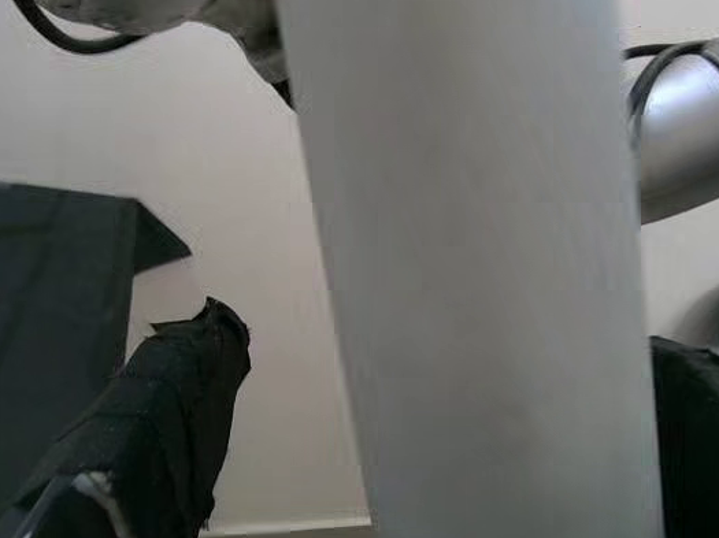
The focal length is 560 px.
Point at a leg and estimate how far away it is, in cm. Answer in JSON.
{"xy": [474, 270], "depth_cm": 6.0}
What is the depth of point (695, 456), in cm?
7.2
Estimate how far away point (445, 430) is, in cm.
6.4
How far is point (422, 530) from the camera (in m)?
0.069
